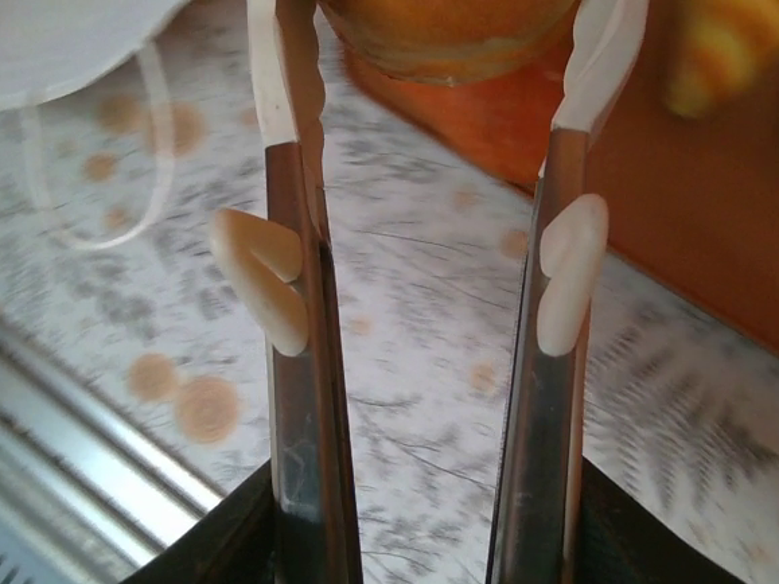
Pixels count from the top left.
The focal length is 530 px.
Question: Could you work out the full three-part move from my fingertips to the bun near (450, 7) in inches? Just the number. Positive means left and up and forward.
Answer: -0.2, 3.1, 2.1

